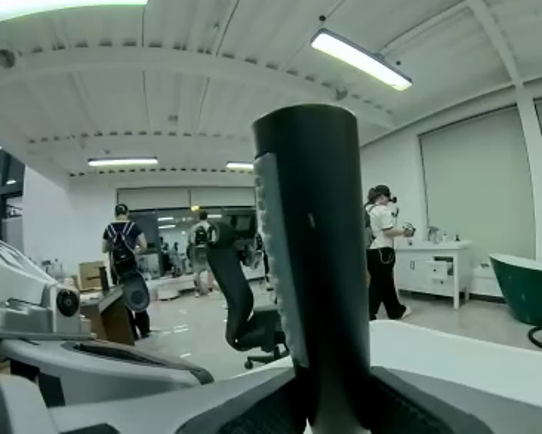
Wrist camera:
(1) How far does the camera sit from the spot at (436,188) (feet)?
Solution: Somewhere near 9.1 feet.
(2) Please tell me the depth of the spot at (527,206) as seen from the camera. (Unit: feet)
Solution: The depth is 5.1 feet.
(3) Let me check the distance from the spot at (527,206) to the spot at (430,289). (Unit: feet)
Solution: Around 5.4 feet.
